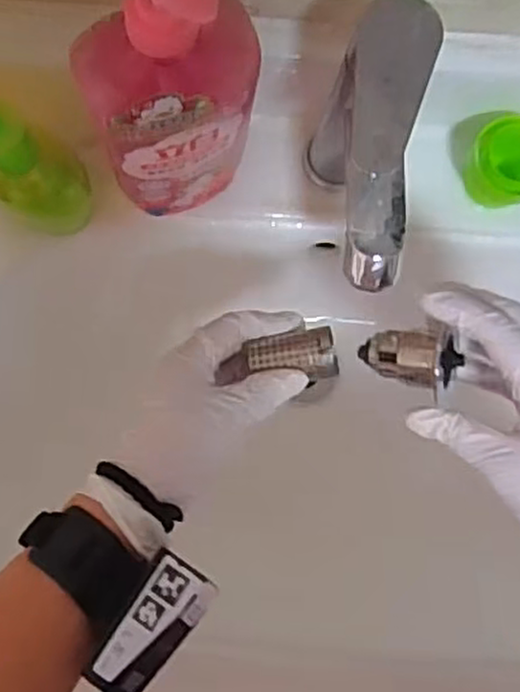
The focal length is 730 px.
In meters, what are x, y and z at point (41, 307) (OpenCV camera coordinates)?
(-0.171, -0.030, 0.562)

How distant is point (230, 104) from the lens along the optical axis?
0.394 metres

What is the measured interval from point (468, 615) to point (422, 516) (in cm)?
8.4

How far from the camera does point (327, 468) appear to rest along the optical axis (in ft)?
2.217

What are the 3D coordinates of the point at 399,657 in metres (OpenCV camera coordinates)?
(0.115, 0.258, 0.637)

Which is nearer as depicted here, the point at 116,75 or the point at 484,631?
the point at 116,75

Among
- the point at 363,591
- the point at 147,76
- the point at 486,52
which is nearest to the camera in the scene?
the point at 147,76

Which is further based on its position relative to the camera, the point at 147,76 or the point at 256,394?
the point at 256,394

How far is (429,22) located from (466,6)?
10.5cm

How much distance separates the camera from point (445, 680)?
0.625 metres

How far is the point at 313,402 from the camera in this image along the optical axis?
682 mm

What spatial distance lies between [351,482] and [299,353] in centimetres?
26.8

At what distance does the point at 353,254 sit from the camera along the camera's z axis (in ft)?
1.398

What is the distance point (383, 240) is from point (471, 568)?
34.3 cm

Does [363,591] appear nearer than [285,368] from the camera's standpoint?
No

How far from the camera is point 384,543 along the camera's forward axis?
66.2 cm

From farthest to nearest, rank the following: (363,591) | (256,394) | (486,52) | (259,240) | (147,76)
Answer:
(363,591) → (259,240) → (486,52) → (256,394) → (147,76)

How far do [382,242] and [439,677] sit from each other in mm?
393

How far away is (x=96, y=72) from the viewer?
367mm

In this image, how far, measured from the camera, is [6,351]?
54.7 cm

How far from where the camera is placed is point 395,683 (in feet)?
2.069

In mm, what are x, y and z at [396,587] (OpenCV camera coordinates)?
(117, 207, 654)

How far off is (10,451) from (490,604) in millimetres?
405
